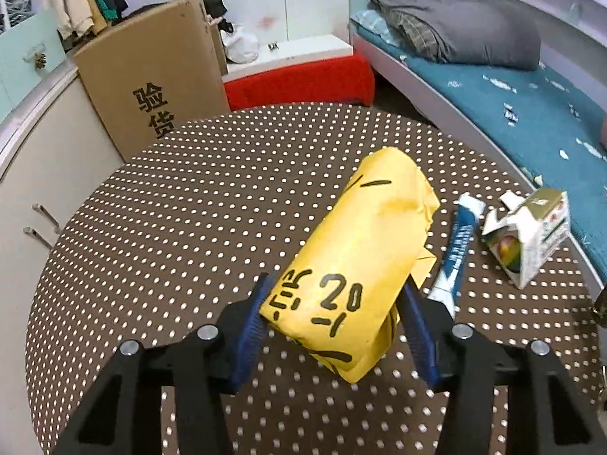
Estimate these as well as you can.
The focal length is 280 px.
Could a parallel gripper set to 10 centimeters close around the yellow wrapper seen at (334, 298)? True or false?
True
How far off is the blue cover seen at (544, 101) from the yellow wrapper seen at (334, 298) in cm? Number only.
137.9
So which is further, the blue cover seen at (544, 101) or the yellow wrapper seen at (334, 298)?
blue cover
